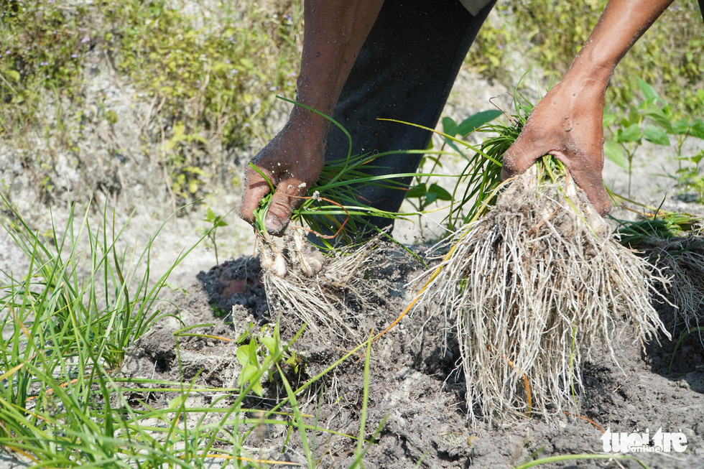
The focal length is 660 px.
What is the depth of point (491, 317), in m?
0.55
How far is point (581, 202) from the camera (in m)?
0.55
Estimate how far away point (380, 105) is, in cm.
80.5
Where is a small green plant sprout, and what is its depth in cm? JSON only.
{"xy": [260, 355], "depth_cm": 61.8}
